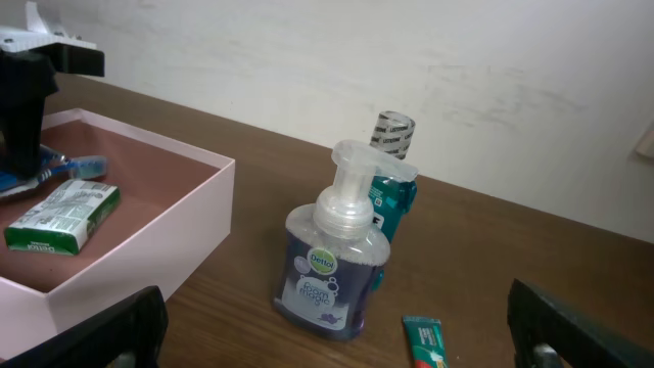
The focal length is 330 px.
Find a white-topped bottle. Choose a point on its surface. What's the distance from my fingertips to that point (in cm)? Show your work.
Where the fingertips would meet: at (323, 305), depth ≈ 9.5 cm
White-topped bottle: at (339, 249), depth ≈ 23.1 cm
Forward = object depth - fingertip depth = 23.1 - 9.5 = 13.6 cm
Right of the fingertips ≈ 1.1 cm
Down from the fingertips ≈ 1.2 cm
Total distance = √(forward² + right² + down²) = √(13.6² + 1.1² + 1.2²) = 13.7 cm
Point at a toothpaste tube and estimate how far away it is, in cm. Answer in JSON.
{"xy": [421, 326], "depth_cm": 29.9}
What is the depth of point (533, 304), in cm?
8.3
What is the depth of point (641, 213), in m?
0.558
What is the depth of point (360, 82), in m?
0.576
